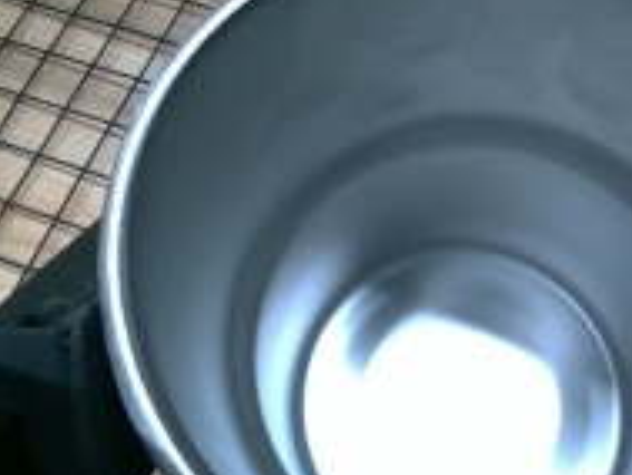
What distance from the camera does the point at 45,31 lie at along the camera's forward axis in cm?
19.7

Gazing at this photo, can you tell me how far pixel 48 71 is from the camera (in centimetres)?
19.2

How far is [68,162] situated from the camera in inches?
7.12

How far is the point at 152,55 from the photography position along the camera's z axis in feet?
0.621

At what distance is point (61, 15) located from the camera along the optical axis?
0.198m

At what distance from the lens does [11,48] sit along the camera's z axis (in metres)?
0.196
